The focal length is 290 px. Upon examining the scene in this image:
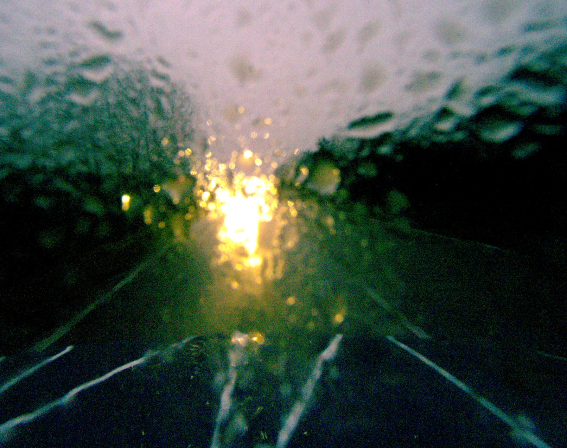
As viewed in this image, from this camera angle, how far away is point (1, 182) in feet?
60.8

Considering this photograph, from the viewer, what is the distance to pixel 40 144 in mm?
21713

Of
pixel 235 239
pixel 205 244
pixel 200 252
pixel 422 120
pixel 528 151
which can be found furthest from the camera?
pixel 422 120

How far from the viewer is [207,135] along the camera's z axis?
39.3 meters

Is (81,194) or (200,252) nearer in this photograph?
(200,252)

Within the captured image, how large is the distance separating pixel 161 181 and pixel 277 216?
32.1 meters

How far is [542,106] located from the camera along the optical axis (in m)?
11.9

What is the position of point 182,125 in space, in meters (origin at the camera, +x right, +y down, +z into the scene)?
(-11.57, -11.06, 30.55)

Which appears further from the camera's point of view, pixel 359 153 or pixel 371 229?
pixel 359 153

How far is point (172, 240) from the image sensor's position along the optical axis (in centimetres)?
919

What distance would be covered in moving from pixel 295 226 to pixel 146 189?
29901mm

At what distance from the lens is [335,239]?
9.36 meters

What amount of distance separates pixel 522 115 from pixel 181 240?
1516 cm

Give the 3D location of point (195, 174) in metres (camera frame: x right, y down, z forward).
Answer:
(-12.62, -6.89, 39.14)

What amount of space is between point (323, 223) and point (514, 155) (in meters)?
7.92

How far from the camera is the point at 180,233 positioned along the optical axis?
10401 mm

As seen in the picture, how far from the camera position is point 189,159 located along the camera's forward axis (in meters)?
34.0

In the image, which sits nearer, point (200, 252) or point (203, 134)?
point (200, 252)

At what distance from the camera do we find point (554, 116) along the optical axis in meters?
13.3

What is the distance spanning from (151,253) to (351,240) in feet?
19.0

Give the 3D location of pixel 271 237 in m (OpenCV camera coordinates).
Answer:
(-0.47, 0.43, 9.69)

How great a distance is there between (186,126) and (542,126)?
3051 centimetres

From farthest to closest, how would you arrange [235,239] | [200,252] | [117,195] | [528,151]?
1. [117,195]
2. [528,151]
3. [235,239]
4. [200,252]
